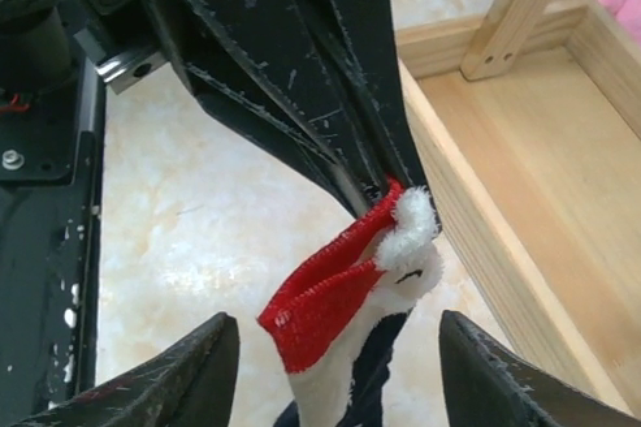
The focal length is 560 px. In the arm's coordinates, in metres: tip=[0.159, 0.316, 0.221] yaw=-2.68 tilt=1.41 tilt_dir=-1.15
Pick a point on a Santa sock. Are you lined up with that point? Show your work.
Santa sock: at (332, 316)
Going straight down, the gripper lands at: (339, 326)
Offset right in the image ≈ -0.005 m
Offset up in the image ≈ -0.006 m
Image right, in the arm's axes = (cos(yaw), sin(yaw)) = (cos(-2.68), sin(-2.68)) = (-0.895, -0.445)
Image up, in the arm's axes = (-sin(yaw), cos(yaw)) = (0.445, -0.895)
Move = offset right × image right + offset up × image up = -0.005 × (-0.895, -0.445) + (-0.006) × (0.445, -0.895) = (0.002, 0.008) m
New position = tip + move = (0.159, 0.316) + (0.002, 0.008) = (0.161, 0.324) m
Distance to move = √(0.002² + 0.008²) = 0.008 m
Lined up (within 0.02 m)? 0.008 < 0.02, so yes
